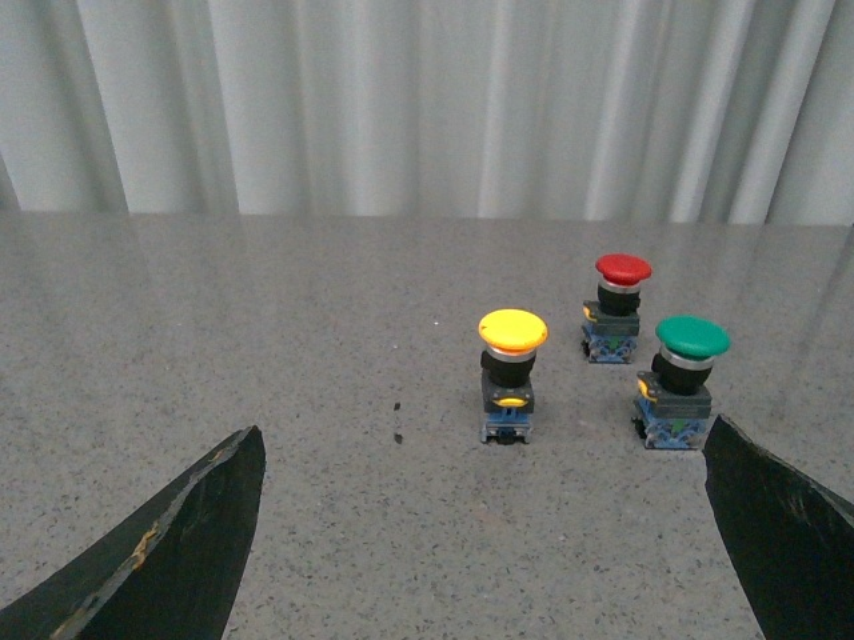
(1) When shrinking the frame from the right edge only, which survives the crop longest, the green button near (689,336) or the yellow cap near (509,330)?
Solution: the yellow cap
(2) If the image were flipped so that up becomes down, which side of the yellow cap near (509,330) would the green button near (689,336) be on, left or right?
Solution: right
